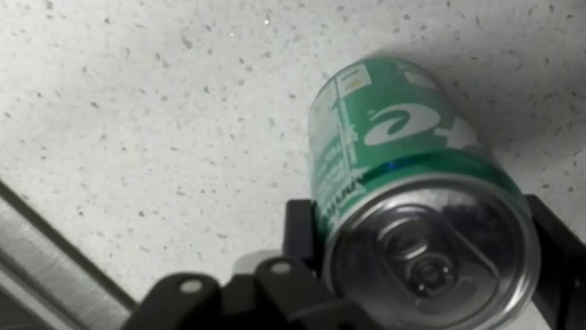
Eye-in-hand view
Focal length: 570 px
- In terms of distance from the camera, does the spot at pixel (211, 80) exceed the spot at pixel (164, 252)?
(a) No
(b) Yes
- (a)
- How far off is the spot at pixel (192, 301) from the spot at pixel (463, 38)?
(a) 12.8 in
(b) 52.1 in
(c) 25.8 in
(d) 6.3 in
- (d)
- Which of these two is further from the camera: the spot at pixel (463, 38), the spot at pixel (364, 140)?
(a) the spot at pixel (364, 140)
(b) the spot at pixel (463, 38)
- (b)
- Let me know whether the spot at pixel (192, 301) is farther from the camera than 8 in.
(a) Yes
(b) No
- (b)
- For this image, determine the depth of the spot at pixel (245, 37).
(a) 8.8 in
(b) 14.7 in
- (a)
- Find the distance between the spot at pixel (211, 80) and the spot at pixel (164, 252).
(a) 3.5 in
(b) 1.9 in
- (a)
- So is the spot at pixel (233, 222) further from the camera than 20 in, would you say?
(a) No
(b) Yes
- (a)
